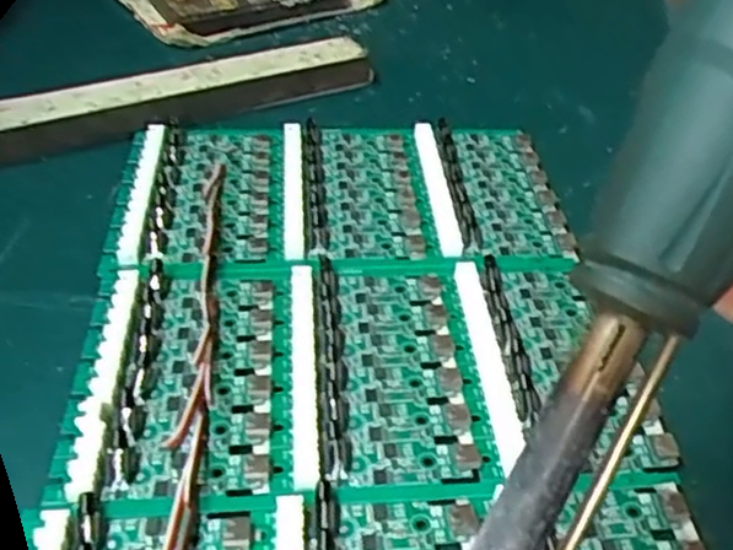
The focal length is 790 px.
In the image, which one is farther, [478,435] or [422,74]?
[422,74]

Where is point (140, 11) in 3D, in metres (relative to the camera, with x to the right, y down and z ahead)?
(-0.137, -0.160, 0.486)

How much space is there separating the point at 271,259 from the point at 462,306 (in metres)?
0.078

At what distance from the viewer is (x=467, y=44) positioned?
0.470m

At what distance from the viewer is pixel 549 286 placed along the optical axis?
1.005 ft

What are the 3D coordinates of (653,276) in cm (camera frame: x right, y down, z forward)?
(5.5, 0.0, 14.8)

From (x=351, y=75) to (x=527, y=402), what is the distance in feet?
0.764

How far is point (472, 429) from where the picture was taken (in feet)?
0.826

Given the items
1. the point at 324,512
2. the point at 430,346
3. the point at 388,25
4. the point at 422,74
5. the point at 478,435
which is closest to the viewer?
the point at 324,512

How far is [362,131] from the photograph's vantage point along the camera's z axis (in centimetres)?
38.7

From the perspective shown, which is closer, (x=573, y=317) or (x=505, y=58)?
(x=573, y=317)

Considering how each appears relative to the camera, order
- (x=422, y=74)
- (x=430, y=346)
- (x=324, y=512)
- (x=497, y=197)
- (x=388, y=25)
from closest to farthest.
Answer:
1. (x=324, y=512)
2. (x=430, y=346)
3. (x=497, y=197)
4. (x=422, y=74)
5. (x=388, y=25)

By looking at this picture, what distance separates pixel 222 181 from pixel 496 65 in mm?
190

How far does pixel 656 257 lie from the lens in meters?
0.148

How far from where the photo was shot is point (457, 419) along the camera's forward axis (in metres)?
0.253

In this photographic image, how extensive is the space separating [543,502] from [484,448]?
0.294ft

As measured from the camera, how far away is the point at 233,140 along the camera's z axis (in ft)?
1.240

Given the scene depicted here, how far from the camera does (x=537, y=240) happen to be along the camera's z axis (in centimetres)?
32.9

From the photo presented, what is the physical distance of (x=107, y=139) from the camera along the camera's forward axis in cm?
37.3

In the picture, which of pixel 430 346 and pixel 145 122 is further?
pixel 145 122

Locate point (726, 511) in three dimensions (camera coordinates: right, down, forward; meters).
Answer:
(0.108, 0.071, 0.233)

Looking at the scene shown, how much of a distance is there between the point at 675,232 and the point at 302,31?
0.378 metres

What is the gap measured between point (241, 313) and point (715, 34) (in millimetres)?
188
